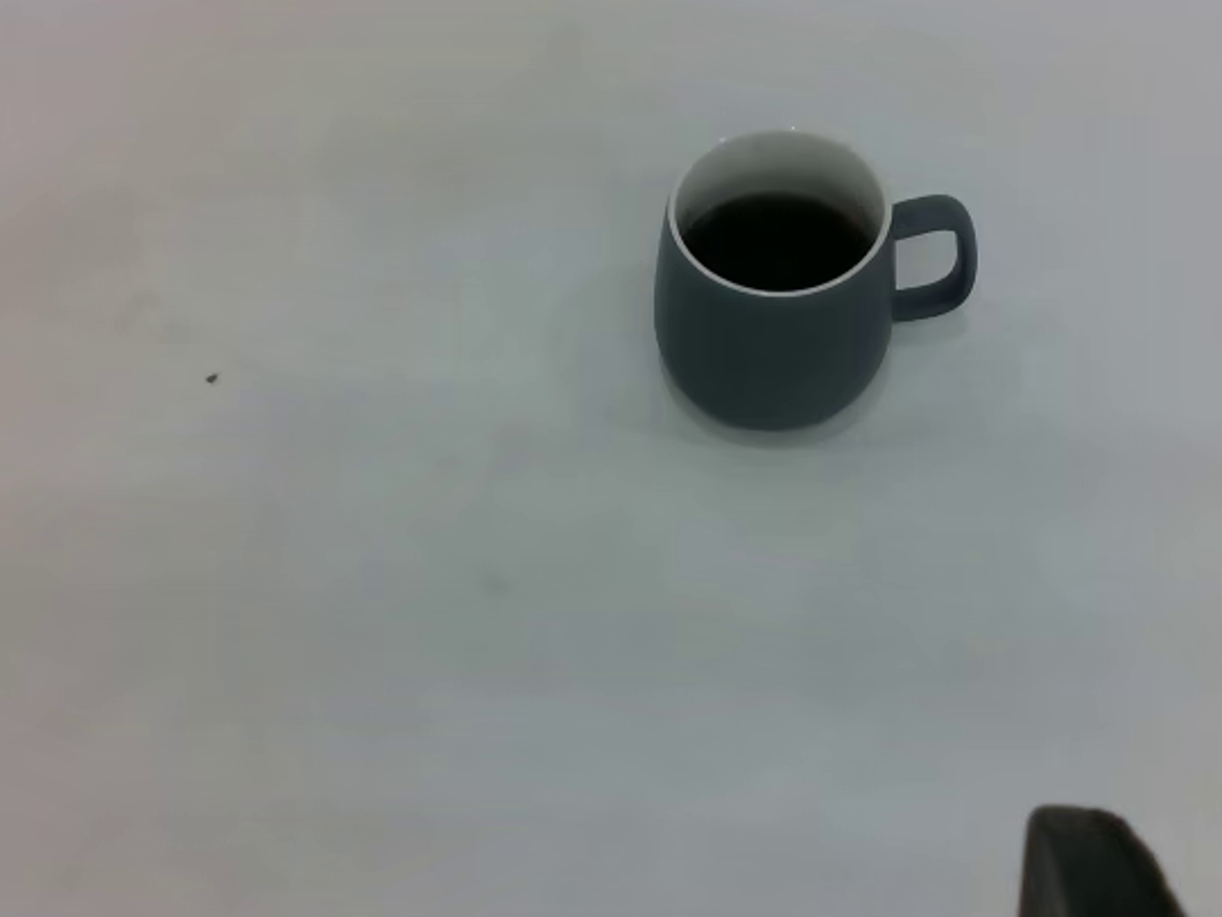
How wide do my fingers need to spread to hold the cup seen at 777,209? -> Approximately 110 millimetres
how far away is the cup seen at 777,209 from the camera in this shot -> Approximately 557 millimetres
